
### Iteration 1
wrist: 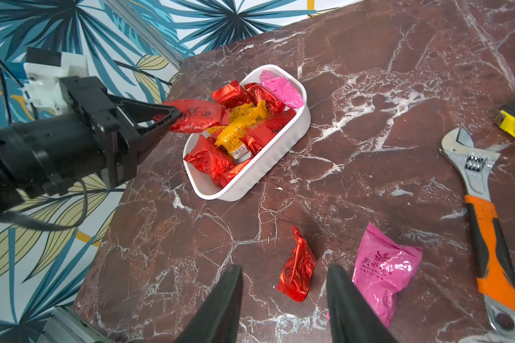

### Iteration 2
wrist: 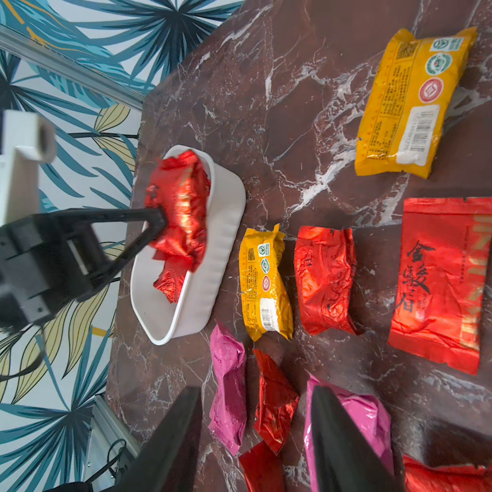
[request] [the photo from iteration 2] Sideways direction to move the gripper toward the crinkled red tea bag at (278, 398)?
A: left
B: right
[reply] B
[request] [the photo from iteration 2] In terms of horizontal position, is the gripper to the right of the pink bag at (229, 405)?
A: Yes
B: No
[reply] A
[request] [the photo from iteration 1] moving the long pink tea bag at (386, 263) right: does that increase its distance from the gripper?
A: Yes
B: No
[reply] A
